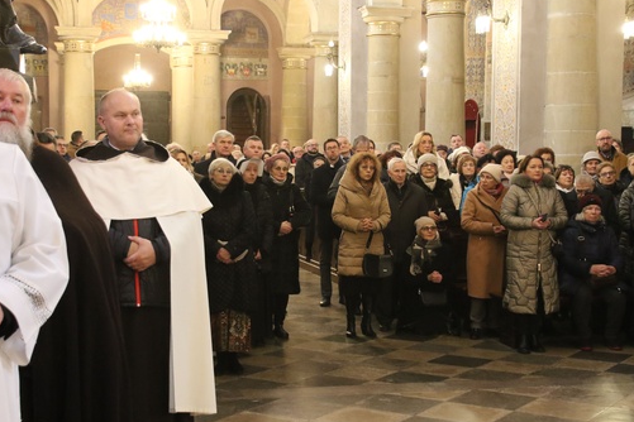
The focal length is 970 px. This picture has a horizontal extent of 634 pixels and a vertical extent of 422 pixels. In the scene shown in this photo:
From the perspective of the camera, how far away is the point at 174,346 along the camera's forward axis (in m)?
4.36

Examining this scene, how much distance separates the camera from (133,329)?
4.33 m

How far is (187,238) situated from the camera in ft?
14.7

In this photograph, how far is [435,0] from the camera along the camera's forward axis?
48.6ft

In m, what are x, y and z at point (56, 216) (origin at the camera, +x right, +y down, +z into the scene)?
(-0.80, 0.02, 2.96)

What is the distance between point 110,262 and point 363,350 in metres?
4.21

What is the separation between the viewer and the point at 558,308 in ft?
25.4

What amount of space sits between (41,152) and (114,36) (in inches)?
933

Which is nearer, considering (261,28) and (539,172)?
(539,172)

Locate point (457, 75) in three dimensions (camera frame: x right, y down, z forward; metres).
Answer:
(2.13, -2.07, 14.91)

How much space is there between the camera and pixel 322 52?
22372 millimetres

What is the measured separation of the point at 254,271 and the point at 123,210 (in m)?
3.07

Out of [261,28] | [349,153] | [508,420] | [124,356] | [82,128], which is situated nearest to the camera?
[124,356]

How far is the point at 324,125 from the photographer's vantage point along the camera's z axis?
22345 millimetres

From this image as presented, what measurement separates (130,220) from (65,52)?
18848mm

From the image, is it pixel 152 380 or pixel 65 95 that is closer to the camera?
pixel 152 380

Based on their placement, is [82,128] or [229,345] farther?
[82,128]

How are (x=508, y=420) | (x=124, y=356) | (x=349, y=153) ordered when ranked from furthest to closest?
(x=349, y=153) → (x=508, y=420) → (x=124, y=356)

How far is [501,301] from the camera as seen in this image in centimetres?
813

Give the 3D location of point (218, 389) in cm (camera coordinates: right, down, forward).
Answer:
(-66, 119, 645)

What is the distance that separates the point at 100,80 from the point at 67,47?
20.2ft

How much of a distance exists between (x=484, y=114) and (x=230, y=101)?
858cm

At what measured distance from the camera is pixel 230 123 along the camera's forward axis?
2876cm
